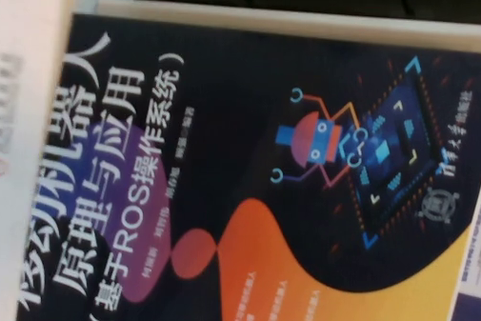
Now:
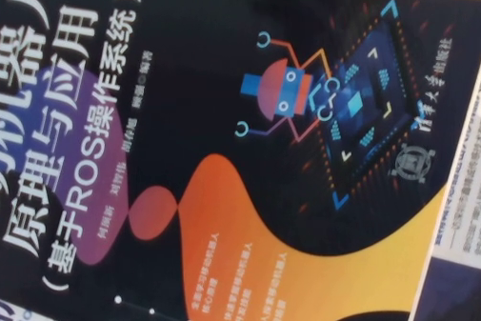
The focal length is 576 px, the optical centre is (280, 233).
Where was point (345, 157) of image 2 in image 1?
[374, 200]
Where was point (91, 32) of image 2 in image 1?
[138, 91]
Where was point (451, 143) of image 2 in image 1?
[474, 186]
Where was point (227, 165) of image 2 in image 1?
[263, 208]
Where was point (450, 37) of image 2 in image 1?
[470, 90]
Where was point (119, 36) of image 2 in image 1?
[164, 94]
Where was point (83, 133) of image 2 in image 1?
[130, 181]
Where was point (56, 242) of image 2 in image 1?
[103, 281]
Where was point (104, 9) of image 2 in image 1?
[149, 69]
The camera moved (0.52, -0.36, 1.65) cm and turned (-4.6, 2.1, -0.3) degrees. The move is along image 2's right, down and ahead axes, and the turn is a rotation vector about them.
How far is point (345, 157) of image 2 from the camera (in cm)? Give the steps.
Match in image 1: (374, 200)
Lens distortion: small
Without the rotation = (374, 200) rotated by (4.6, -2.1, 0.3) degrees = (353, 154)
Shift in x = 353 - 345 = 8 px, too small to triangulate
Depth by eye: about 23.4 cm
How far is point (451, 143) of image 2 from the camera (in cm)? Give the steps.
Match in image 1: (474, 186)
Lens distortion: small
Without the rotation = (474, 186) rotated by (4.6, -2.1, 0.3) degrees = (453, 141)
Shift in x = 453 - 451 = 2 px, too small to triangulate
Depth by eye: about 22.0 cm
